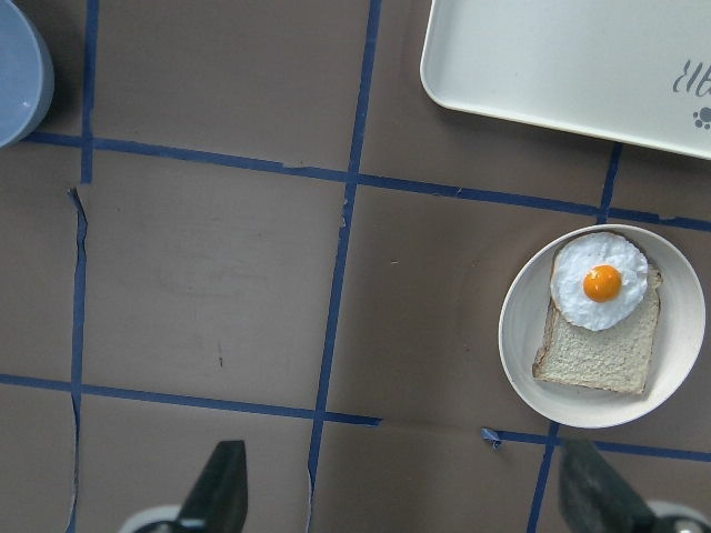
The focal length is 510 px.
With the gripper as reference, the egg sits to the right.
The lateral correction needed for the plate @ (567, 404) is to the right.
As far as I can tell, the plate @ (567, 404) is 51.0 centimetres from the camera.
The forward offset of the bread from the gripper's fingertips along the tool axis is 33.0 centimetres.
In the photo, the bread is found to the right of the gripper.
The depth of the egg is 46.5 centimetres.
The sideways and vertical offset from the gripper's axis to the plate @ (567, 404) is 19.4 centimetres right and 11.5 centimetres down.
